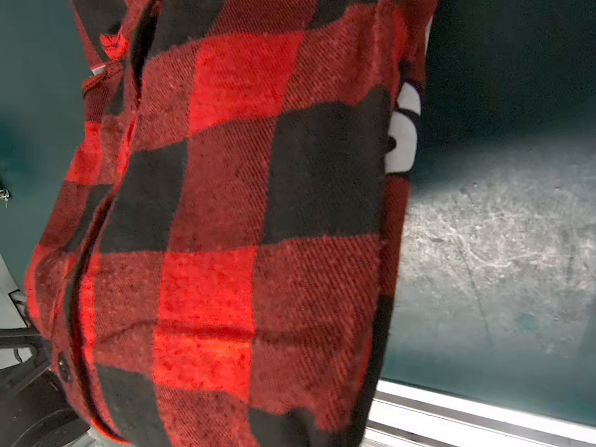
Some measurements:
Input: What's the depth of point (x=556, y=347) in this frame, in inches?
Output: It's about 6.5in away.
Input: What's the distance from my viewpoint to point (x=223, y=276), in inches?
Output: Roughly 4.2in from the viewpoint.
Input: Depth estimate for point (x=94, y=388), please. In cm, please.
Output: About 12.5cm.
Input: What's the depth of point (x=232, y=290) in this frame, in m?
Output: Close to 0.104m.
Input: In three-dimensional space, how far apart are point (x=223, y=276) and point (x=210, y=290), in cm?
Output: Best guess: 0.6cm.
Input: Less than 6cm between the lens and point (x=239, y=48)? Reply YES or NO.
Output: NO
